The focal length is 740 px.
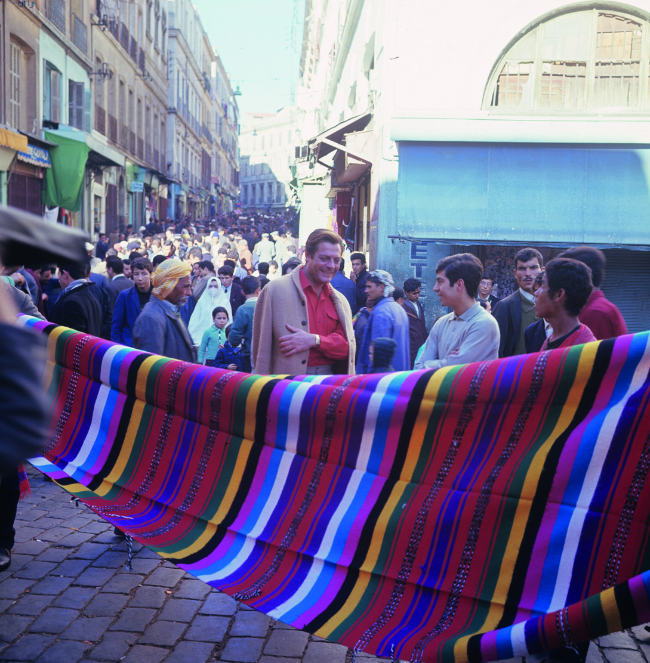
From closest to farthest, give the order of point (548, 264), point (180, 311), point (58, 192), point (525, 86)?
point (548, 264) < point (180, 311) < point (525, 86) < point (58, 192)

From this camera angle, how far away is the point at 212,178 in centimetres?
7343

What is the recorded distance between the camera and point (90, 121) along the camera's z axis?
905 inches

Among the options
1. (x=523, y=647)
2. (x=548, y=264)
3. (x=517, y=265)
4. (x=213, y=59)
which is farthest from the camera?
(x=213, y=59)

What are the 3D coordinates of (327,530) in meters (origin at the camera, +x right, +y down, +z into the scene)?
(0.01, 0.87, 3.21)

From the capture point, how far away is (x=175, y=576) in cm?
439

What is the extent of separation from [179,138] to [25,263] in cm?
5018

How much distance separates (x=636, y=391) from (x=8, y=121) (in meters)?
17.6

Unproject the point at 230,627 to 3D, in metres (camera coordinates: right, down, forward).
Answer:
(-0.48, 1.52, 3.77)

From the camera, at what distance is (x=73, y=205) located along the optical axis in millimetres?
19244

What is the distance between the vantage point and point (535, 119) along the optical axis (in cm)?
1251

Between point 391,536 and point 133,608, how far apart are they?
1.67 meters

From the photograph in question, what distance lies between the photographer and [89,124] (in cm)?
2302

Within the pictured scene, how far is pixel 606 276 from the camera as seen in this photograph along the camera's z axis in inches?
519

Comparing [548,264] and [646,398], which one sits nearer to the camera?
[646,398]

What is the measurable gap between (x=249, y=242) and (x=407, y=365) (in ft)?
64.8

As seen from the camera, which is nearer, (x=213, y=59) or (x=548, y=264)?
(x=548, y=264)

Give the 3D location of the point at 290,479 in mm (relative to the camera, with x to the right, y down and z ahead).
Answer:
(-158, 689, 3418)

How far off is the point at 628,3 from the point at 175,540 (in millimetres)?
12226

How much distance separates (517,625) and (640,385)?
99 centimetres

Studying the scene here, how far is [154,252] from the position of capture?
16.2m

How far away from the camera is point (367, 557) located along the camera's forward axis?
10.1 feet

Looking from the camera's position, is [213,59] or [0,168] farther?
[213,59]
